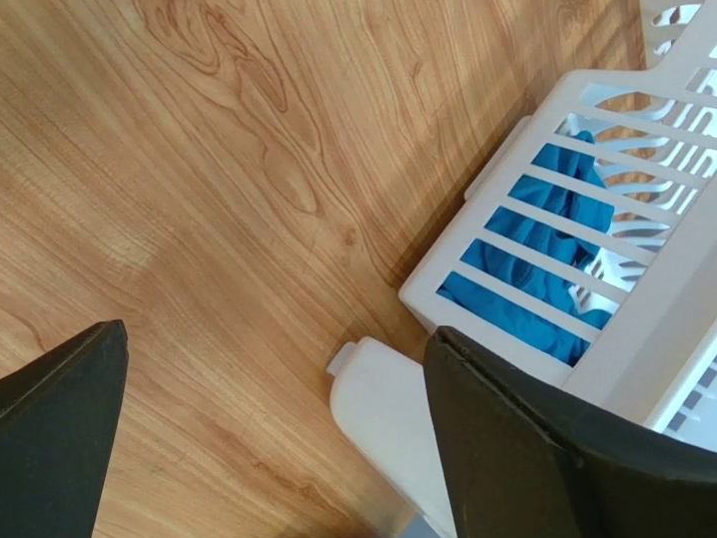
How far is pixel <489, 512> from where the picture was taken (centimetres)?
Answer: Looks like 10.9 cm.
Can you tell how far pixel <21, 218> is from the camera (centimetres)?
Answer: It's roughly 19.5 cm from the lens.
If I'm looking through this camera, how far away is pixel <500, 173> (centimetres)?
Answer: Roughly 33.9 cm from the viewpoint.
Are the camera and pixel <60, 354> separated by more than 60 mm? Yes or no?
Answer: yes
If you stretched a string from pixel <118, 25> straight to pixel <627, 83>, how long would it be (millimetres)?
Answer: Straight line: 247 mm.
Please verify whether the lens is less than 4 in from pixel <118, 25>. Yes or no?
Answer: no
